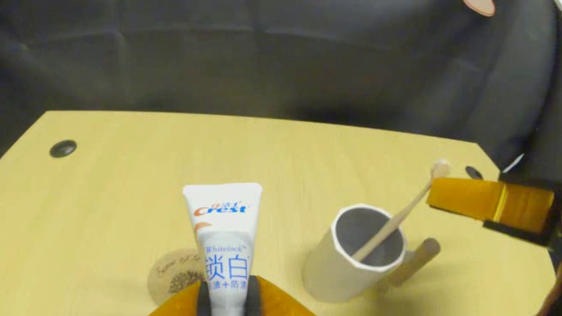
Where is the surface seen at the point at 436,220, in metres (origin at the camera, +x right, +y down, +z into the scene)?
(0.308, 0.131, 0.457)

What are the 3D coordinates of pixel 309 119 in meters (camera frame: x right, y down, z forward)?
(0.080, -0.116, 0.731)

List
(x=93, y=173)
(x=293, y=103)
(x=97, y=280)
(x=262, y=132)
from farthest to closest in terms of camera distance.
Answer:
1. (x=293, y=103)
2. (x=262, y=132)
3. (x=93, y=173)
4. (x=97, y=280)

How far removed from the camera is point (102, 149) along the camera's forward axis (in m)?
0.415

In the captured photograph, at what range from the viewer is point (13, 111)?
0.574 meters

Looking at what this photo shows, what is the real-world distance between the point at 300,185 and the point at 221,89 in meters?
0.377

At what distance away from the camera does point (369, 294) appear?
30.5cm

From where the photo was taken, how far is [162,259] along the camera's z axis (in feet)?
0.906

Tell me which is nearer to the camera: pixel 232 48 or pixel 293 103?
pixel 232 48

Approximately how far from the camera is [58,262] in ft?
0.737

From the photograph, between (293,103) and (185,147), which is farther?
(293,103)

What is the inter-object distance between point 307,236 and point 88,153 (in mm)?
404

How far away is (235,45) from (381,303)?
649 mm

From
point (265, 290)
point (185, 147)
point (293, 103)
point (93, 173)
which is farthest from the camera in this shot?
point (293, 103)

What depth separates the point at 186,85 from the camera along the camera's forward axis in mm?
640

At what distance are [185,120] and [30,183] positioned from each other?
34.5 cm

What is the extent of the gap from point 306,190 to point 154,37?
1.765ft

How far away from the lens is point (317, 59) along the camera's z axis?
638mm

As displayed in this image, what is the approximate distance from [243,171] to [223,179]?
40 mm

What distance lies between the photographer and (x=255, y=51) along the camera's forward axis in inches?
24.12

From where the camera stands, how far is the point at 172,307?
101mm

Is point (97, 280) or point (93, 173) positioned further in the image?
point (93, 173)

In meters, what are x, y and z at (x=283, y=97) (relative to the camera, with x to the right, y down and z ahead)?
(0.009, -0.176, 0.686)
